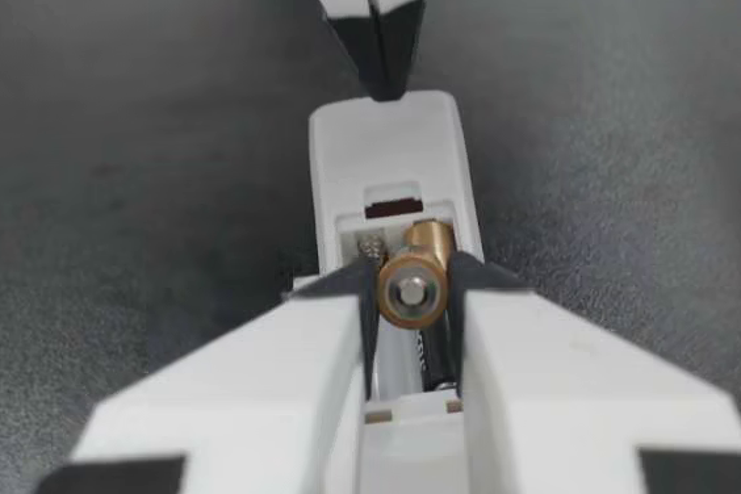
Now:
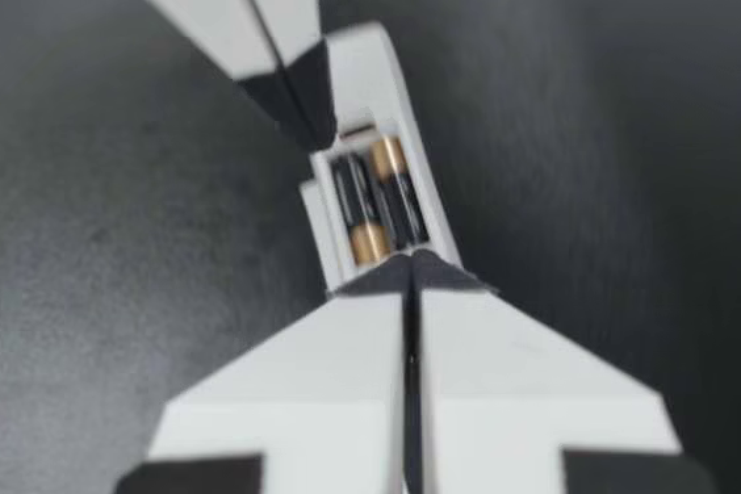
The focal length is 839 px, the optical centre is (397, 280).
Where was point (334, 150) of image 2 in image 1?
[354, 225]
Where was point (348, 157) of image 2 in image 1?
[372, 241]
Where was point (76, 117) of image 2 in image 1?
[14, 135]
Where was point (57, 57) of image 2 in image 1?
[15, 61]
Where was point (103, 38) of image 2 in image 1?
[80, 50]
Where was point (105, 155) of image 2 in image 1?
[35, 187]
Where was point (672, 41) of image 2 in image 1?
out of view
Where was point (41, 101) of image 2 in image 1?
out of view
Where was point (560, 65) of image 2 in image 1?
[691, 176]
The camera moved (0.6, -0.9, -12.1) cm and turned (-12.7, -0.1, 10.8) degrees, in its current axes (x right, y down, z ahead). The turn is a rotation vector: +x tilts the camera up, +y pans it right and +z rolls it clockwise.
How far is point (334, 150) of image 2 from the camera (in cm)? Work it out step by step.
Same point in image 1: (354, 225)
Lens distortion: small
Corrected for the turn = (354, 225) rotated by (12.7, 0.1, -10.8) degrees = (326, 43)
Disparity in y = 43 - 150 = -107 px
Pixels from centre = 43 - 280 = -237 px
Depth = (focal length * move down - pixels from centre * move ahead) / disparity = (839 * (-0.9) - (-237) * (-12.1)) / (-107) = (-755.1 - 2867.7) / (-107) = -3622.8 / (-107) = 33.9 cm
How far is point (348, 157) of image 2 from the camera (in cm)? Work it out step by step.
Same point in image 1: (372, 241)
Lens distortion: small
Corrected for the turn = (372, 241) rotated by (12.7, 0.1, -10.8) degrees = (348, 56)
Disparity in y = 56 - 157 = -101 px
Pixels from centre = 56 - 280 = -224 px
Depth = (focal length * move down - pixels from centre * move ahead) / disparity = (839 * (-0.9) - (-224) * (-12.1)) / (-101) = (-755.1 - 2710.4) / (-101) = -3465.5 / (-101) = 34.3 cm
